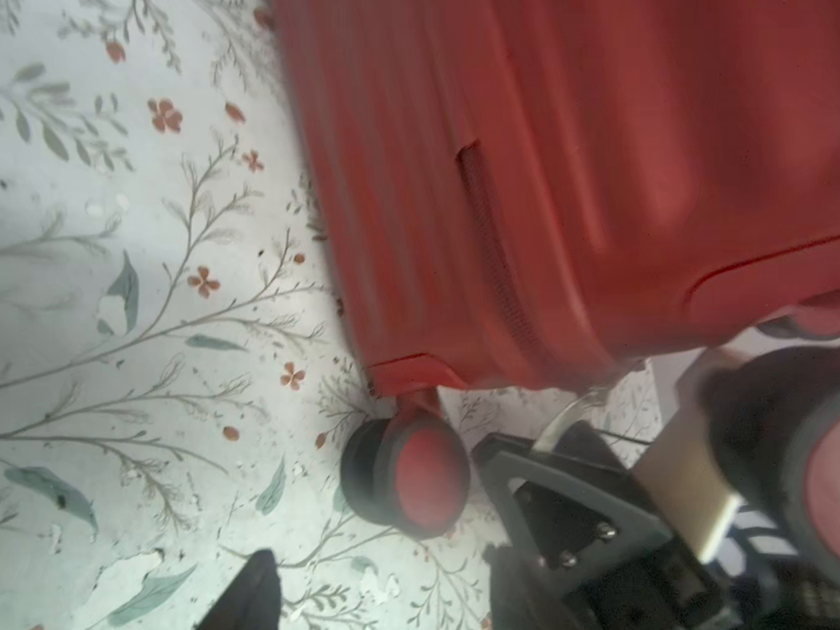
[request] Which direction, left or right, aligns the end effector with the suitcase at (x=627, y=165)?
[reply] right
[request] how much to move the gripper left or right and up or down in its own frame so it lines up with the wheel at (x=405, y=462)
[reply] 0.005 m to the right, then 0.059 m down
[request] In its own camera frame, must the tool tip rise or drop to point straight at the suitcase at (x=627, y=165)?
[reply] up
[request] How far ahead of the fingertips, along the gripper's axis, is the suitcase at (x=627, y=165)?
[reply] about 0.069 m
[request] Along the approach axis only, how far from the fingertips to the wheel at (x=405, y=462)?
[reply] about 0.096 m
